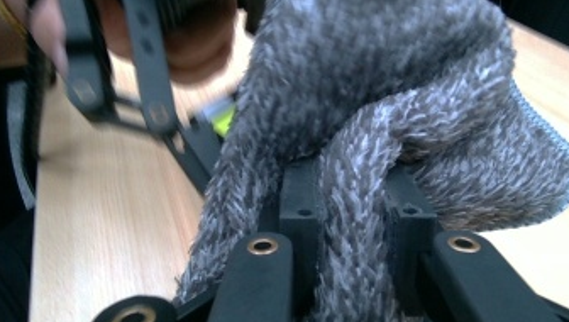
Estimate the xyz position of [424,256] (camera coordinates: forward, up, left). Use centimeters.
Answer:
(6.9, -1.8, -2.7)

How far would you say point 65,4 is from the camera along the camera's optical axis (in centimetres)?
11.6

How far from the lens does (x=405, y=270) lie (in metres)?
0.071

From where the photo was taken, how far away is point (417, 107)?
0.080 metres

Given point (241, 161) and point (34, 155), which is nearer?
point (241, 161)

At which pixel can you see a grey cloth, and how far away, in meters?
(375, 126), 0.080 meters

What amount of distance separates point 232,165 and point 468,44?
0.060m

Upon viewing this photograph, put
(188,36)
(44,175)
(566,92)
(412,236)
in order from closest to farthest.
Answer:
(412,236)
(188,36)
(44,175)
(566,92)

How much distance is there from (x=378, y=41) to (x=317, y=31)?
0.013m

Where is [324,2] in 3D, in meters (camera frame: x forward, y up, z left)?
(0.077, 0.033, -0.009)

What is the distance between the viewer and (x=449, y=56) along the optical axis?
0.264 feet

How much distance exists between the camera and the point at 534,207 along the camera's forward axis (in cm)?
8.9

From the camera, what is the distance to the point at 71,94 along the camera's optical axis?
114 mm

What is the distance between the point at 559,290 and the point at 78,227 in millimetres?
309

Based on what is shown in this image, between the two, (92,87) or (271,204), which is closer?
(271,204)

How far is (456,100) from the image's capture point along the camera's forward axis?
7.9cm

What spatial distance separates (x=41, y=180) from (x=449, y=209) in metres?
0.295

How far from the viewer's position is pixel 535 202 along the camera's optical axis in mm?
89
